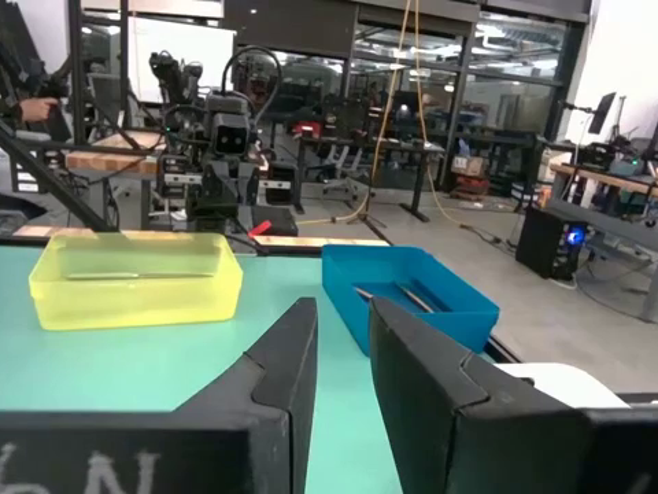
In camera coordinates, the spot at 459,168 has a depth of 538.3 cm.
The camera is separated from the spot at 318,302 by 67.4 cm.
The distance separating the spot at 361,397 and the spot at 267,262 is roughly 38.5 cm.
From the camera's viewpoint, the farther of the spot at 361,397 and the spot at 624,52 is the spot at 624,52.
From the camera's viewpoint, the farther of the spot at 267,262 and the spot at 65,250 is the spot at 267,262.
